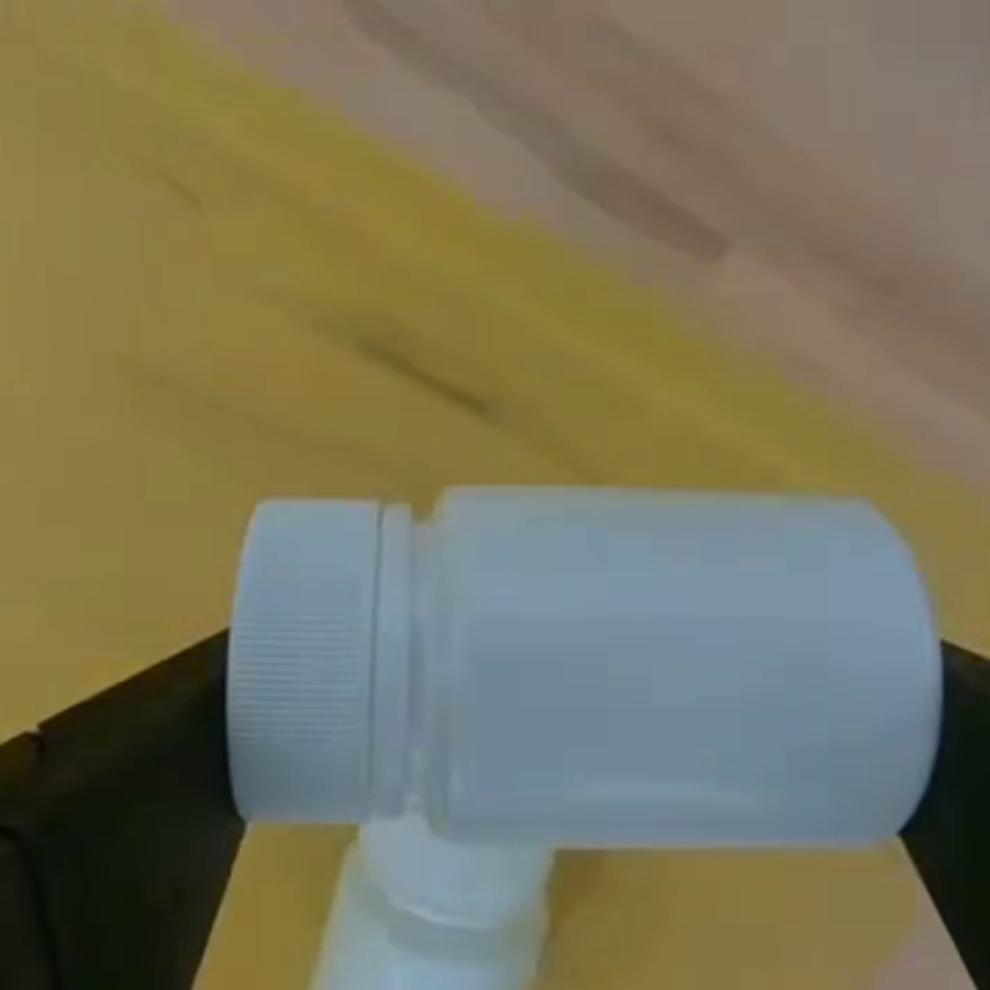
- To pick up the ribbed cap at 306,576, how wide is it across?
- roughly 0.014 meters
- Figure out the length of the ribbed cap at 306,576.
- roughly 0.032 meters
- Please tell me the depth of the ribbed cap at 306,576 as seen from the camera.
- roughly 0.088 meters
